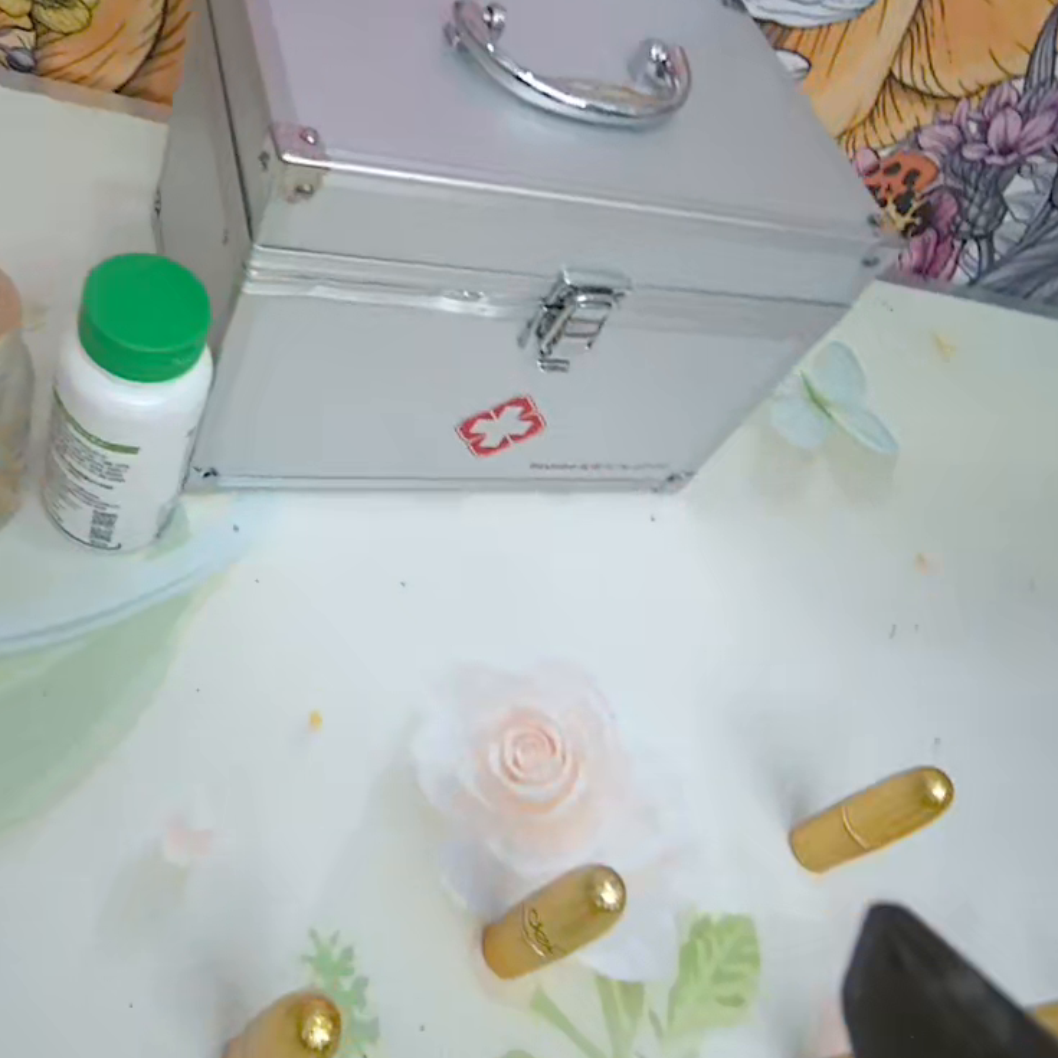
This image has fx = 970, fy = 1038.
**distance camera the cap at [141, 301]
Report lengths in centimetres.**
30.4

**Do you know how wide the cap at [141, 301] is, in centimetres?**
3.9

